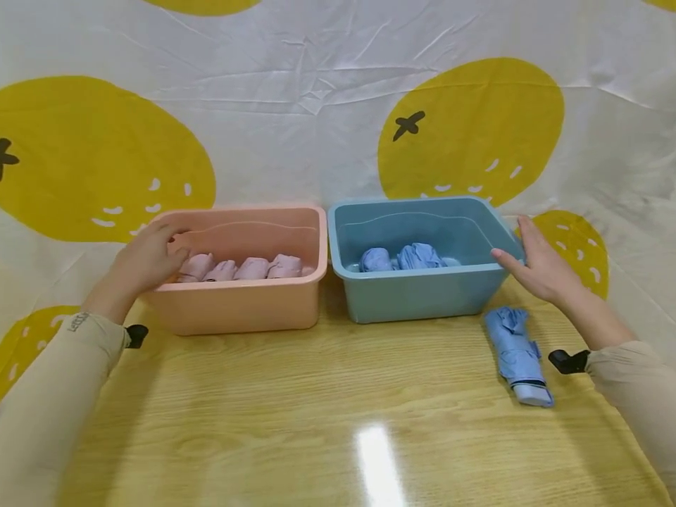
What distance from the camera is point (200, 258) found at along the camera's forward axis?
0.692 metres

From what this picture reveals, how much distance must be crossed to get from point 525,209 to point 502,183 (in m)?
0.108

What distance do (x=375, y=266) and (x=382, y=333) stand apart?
156 millimetres

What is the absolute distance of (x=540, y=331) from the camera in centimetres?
60.1

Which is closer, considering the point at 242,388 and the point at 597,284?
the point at 242,388

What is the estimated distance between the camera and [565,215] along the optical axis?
0.671 m

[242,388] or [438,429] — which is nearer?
[438,429]

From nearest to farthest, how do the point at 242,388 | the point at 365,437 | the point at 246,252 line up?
the point at 365,437 → the point at 242,388 → the point at 246,252

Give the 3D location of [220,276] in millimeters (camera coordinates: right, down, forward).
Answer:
(-238, 51, 672)

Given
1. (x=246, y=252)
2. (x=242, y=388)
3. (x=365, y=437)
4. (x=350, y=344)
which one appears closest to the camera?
(x=365, y=437)

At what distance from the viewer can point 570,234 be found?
0.677 meters

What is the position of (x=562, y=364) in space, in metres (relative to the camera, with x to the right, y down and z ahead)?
(0.315, 0.173, 0.444)

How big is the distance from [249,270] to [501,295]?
1.702ft

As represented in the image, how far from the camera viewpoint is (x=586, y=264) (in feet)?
2.132

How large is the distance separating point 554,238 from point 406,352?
18.18 inches

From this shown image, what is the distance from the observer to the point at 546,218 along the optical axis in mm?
714

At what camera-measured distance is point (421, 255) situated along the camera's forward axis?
665 mm

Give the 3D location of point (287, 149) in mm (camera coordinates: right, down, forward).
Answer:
(-86, -197, 557)

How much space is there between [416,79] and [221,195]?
405mm

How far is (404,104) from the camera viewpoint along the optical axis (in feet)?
1.696

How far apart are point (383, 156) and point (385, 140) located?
3.2 centimetres

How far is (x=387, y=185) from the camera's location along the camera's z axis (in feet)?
2.068

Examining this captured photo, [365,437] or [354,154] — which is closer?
[365,437]
